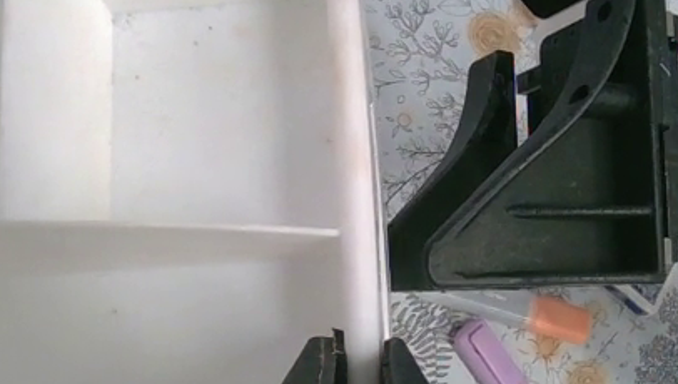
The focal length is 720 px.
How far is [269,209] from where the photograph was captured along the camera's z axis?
0.650 feet

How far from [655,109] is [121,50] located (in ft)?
0.554

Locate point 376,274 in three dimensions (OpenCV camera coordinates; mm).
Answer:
(8, 16, 140)

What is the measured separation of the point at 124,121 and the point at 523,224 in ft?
0.408

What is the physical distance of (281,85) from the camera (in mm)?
206

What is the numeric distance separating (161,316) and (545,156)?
13.1cm

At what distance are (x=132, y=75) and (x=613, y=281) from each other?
16.2cm

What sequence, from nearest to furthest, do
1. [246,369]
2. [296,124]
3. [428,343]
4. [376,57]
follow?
[246,369] → [296,124] → [428,343] → [376,57]

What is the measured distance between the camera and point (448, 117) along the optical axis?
0.473 meters

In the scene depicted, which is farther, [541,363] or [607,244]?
[541,363]

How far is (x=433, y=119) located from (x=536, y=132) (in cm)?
23.7

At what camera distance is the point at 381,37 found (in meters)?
0.473

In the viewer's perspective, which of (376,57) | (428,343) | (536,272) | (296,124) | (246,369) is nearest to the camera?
(246,369)

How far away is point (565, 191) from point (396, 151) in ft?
0.738

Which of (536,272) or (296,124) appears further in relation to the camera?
(536,272)

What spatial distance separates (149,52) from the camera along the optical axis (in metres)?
0.214

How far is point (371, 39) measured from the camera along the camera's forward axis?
470mm

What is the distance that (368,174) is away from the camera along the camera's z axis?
5.86 inches

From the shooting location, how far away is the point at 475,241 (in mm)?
219

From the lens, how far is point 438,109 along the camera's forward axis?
472mm

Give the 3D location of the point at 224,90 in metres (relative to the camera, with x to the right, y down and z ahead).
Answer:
(-0.032, -0.028, 0.209)

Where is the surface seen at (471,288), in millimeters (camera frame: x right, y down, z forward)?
(41, 30, 217)
